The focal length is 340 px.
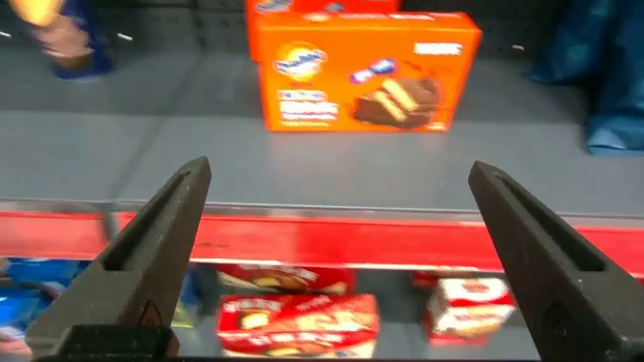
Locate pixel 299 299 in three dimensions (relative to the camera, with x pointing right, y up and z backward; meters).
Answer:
(-0.033, -0.177, -0.504)

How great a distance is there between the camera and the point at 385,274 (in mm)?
637

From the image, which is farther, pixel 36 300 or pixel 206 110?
pixel 36 300

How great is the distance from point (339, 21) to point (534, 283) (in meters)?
0.24

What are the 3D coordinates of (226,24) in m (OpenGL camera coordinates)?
(-0.122, 0.200, -0.428)

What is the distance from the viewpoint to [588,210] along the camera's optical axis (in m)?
0.25

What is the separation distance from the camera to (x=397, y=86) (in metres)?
0.29

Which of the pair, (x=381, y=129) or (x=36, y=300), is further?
(x=36, y=300)

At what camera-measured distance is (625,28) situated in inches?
11.66

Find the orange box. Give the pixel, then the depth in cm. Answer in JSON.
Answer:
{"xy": [362, 70], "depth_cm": 27.7}

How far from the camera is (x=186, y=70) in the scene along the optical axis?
0.41m

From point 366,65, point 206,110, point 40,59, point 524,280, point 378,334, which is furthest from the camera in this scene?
point 378,334

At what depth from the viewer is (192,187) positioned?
10.3cm

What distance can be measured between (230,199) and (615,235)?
0.941 ft

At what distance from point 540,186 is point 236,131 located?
26.7cm

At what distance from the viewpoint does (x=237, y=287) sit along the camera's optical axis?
24.50 inches

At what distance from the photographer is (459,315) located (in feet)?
1.62

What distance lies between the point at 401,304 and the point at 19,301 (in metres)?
0.59
